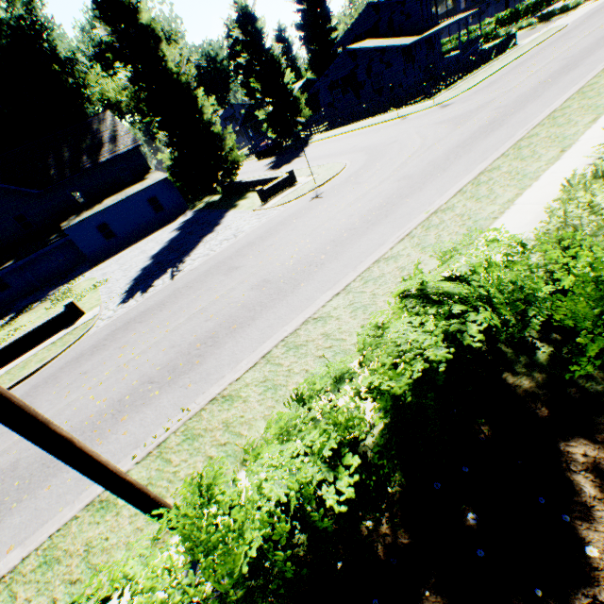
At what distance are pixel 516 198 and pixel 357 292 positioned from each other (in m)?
4.98

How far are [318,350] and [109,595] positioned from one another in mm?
4435

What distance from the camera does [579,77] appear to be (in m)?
14.4

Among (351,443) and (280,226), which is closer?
(351,443)

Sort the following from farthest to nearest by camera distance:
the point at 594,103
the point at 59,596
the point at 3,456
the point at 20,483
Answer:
the point at 594,103
the point at 3,456
the point at 20,483
the point at 59,596

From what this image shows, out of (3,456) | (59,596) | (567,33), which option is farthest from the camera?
(567,33)

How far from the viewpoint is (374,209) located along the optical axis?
11484mm

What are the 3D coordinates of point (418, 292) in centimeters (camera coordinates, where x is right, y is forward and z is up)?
(165, 428, 14)

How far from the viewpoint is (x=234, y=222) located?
18.5 m

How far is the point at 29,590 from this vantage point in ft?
15.1

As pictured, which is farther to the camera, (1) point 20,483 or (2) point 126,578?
(1) point 20,483

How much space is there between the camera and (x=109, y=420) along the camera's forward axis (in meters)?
7.42

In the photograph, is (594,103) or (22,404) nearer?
(22,404)

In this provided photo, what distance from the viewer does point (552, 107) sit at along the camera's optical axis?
12.7 meters

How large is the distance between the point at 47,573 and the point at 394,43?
142 ft

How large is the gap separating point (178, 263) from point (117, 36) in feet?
62.0

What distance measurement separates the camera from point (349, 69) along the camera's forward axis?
113ft

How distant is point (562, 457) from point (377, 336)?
2.46 m

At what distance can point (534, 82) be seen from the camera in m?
16.9

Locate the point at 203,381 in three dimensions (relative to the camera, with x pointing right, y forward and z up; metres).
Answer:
(-2.35, 7.19, -1.90)

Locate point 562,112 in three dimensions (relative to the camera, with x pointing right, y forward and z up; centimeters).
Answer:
(987, 1146, 718)

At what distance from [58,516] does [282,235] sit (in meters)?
10.8

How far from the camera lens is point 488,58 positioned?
1126 inches
